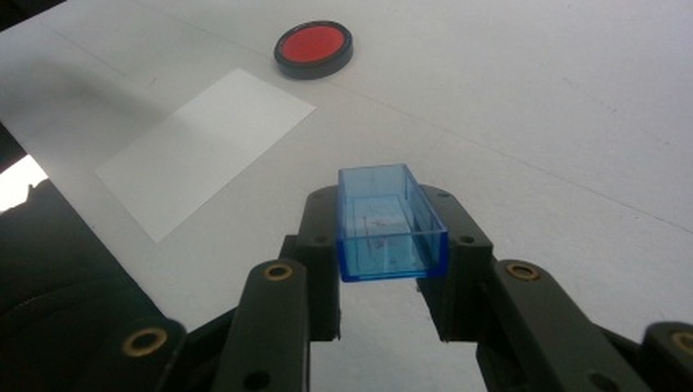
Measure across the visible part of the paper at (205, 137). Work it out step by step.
Real span ≈ 14.4 cm
Endpoints: (126, 206), (268, 85)
Apparent span = √((268 - 126)² + (206 - 85)²) = 187 px
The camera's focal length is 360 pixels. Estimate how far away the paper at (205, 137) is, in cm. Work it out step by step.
Depth = focal length · real span / apparent span = 360 · 14.4 / 187 = 27.7 cm
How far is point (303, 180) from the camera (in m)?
0.24
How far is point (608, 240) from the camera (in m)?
0.18
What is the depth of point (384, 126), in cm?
25.4
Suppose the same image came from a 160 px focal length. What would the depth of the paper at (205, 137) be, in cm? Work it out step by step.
Depth = focal length · real span / apparent span = 160 · 14.4 / 187 = 12.3 cm
